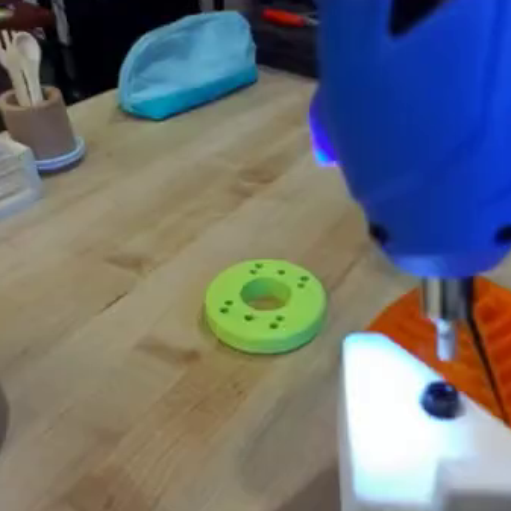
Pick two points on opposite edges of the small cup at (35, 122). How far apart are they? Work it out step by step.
Physical size ≈ 5.5 cm
Edge pixels: (9, 131), (65, 113)
Size in the image = sqrt((65 - 9)^2 + (131 - 113)^2) = 59 px
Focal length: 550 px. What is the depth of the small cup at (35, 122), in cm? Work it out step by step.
Distance = focal length * physical size / size in the image = 550 * 5.5 / 59 = 51.3 cm
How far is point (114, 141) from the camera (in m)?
0.63
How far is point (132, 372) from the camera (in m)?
0.36
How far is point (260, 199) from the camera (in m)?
0.55
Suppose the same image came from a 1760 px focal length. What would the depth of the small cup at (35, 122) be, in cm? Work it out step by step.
Distance = focal length * physical size / size in the image = 1760 * 5.5 / 59 = 164.1 cm
